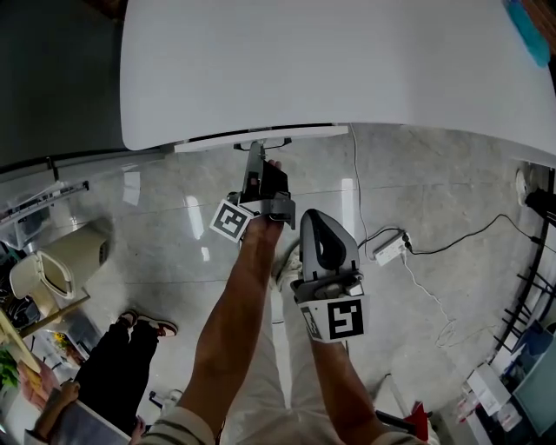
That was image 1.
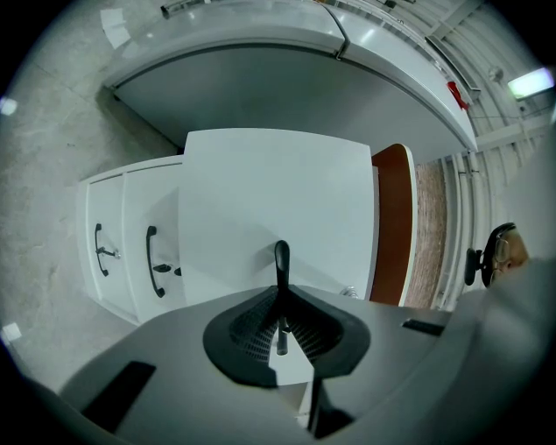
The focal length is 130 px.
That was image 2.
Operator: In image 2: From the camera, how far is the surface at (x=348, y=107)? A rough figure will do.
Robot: 32 centimeters
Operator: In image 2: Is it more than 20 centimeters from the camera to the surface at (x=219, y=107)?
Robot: yes
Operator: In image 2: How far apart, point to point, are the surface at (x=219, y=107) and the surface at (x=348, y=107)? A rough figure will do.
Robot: 44 centimeters
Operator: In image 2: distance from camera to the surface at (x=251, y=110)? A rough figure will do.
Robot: 38 centimeters
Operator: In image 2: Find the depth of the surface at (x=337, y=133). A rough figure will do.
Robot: 48 centimeters
